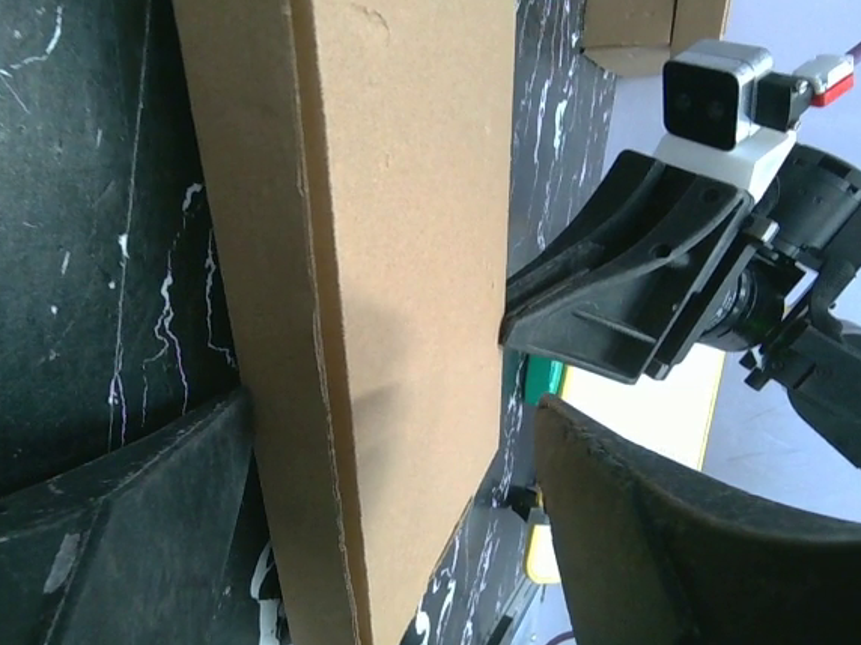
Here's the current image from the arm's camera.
Is the box @ (648,9)'s pixel x-coordinate less than half the image width? Format: JSON
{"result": "no"}

Of the two upright gridlines in a rule-of-thirds overlay, which one, right or left, is closer to the box @ (648,9)? Format: JSON
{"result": "right"}

